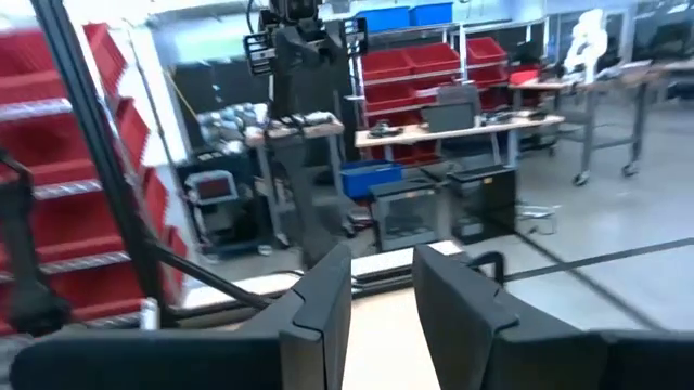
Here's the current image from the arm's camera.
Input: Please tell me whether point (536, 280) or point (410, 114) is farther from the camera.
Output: point (410, 114)
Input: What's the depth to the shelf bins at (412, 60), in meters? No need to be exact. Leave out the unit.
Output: 3.8
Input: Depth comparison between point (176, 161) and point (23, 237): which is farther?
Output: point (176, 161)
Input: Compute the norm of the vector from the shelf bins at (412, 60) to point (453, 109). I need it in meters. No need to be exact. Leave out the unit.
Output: 1.0
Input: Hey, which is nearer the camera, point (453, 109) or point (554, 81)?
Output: point (453, 109)
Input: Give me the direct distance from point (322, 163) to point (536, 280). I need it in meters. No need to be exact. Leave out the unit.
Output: 2.0
